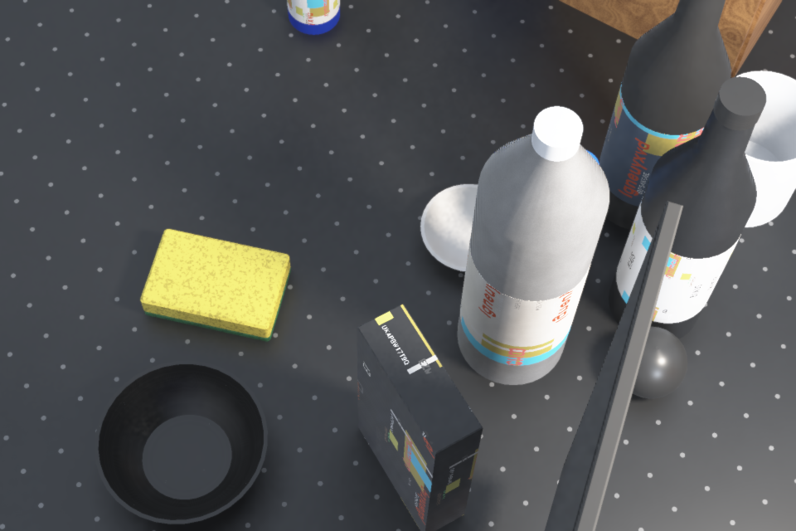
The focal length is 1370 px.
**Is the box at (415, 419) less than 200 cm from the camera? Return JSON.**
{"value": true}

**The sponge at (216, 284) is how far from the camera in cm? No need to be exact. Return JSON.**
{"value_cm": 111}

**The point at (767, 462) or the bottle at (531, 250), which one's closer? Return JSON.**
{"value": "bottle at (531, 250)"}

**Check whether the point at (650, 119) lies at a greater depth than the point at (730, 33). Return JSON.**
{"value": false}

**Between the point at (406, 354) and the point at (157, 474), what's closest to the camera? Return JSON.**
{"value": "point at (406, 354)"}

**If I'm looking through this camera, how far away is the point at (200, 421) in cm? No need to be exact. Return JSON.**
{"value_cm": 108}

